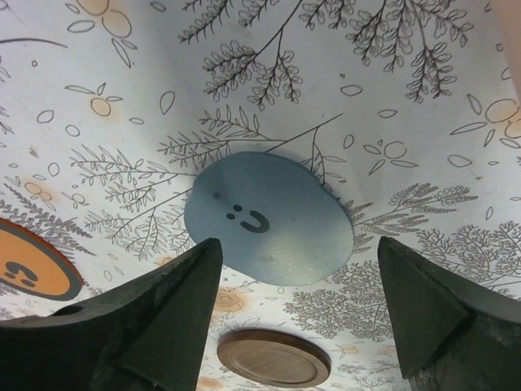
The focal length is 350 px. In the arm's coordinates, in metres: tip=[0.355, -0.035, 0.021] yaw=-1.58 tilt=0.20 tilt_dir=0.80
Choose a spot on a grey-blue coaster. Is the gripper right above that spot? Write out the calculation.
Grey-blue coaster: at (260, 205)
Spot straight below the gripper: (305, 213)
Gap right in the picture ~ -0.021 m
Gap up in the picture ~ 0.003 m
Picture right, in the arm's axes = (cos(yaw), sin(yaw)) = (cos(-1.58), sin(-1.58)) = (-0.009, -1.000)
Picture up, in the arm's axes = (-sin(yaw), cos(yaw)) = (1.000, -0.009)
Move = gap right * picture right + gap up * picture up = -0.021 * (-0.009, -1.000) + 0.003 * (1.000, -0.009) = (0.003, 0.021) m
Target = tip + move = (0.355, -0.035) + (0.003, 0.021) = (0.358, -0.014) m
Length of the move = sqrt(0.003**2 + 0.021**2) = 0.021 m
Lined up (within 0.02 m)? 0.021 >= 0.02, so no
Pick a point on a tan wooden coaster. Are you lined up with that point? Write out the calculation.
Tan wooden coaster: at (273, 358)
Spot straight below the gripper: (305, 213)
Gap right in the picture ~ -0.025 m
Gap up in the picture ~ -0.154 m
Picture right, in the arm's axes = (cos(yaw), sin(yaw)) = (cos(-1.58), sin(-1.58)) = (-0.009, -1.000)
Picture up, in the arm's axes = (-sin(yaw), cos(yaw)) = (1.000, -0.009)
Move = gap right * picture right + gap up * picture up = -0.025 * (-0.009, -1.000) + (-0.154) * (1.000, -0.009) = (-0.154, 0.026) m
Target = tip + move = (0.355, -0.035) + (-0.154, 0.026) = (0.201, -0.009) m
Length of the move = sqrt((-0.154)**2 + 0.026**2) = 0.156 m
Lined up (within 0.02 m)? 0.156 >= 0.02, so no
